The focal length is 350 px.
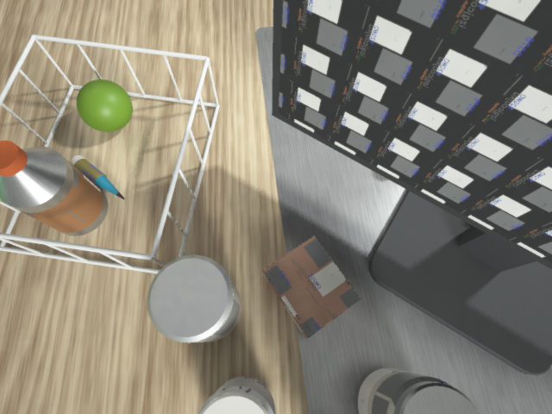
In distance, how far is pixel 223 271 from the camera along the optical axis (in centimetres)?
30.7

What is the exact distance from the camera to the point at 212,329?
0.288m

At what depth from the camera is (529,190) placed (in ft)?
0.886

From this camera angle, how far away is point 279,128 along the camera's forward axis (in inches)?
19.16

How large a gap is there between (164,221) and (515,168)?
0.303 metres

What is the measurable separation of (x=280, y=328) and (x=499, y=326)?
9.65 inches

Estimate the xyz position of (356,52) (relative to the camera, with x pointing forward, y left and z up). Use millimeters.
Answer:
(256, -60, 115)

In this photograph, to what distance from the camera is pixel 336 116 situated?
329 millimetres

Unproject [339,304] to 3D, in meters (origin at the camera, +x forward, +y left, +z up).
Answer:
(0.372, -0.068, -0.105)

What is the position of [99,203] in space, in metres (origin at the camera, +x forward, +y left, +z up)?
(0.417, 0.213, 0.005)

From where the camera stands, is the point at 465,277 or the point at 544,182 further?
the point at 465,277

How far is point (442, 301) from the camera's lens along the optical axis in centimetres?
39.5

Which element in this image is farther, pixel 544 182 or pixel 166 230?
pixel 166 230

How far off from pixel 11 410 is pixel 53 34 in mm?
521

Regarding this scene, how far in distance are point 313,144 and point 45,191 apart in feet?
1.045

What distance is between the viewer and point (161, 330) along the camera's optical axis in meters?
0.287

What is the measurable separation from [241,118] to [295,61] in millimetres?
203

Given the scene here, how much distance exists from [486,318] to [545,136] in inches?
9.64

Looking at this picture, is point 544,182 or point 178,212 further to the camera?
point 178,212

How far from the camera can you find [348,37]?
0.249 meters

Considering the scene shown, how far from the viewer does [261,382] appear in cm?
37.2
